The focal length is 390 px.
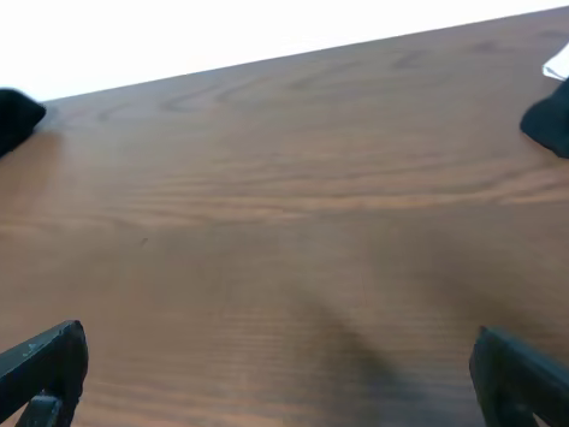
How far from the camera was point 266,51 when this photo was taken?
1.945 ft

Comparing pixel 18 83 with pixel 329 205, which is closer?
pixel 329 205

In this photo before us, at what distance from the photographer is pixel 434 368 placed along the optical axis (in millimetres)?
221

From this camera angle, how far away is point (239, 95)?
0.529m

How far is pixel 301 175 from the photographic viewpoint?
374 millimetres

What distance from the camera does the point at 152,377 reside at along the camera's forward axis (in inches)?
10.11

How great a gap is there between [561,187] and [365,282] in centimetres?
16.7

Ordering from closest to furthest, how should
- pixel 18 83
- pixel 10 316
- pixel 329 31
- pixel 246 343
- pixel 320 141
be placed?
pixel 246 343 < pixel 10 316 < pixel 320 141 < pixel 329 31 < pixel 18 83

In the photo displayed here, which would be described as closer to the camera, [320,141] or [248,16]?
[320,141]

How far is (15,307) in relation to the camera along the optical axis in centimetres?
33.4

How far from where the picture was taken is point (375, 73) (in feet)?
1.590

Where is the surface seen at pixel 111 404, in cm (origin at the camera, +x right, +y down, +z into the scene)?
(-11.2, 12.4, 24.9)

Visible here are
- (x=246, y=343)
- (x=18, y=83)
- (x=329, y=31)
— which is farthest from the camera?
(x=18, y=83)

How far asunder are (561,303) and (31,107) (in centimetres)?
69.6

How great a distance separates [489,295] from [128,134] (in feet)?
1.538

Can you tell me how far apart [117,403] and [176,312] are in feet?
0.229

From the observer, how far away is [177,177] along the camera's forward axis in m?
0.420

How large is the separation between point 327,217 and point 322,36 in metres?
0.354

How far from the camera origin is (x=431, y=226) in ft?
0.963

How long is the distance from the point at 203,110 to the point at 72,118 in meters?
0.243

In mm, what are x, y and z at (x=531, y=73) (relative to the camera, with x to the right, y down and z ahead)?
(257, -145, 406)

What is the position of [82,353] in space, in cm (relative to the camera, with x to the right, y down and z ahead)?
(-4.9, 3.4, 9.3)

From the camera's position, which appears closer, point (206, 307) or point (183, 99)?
point (206, 307)
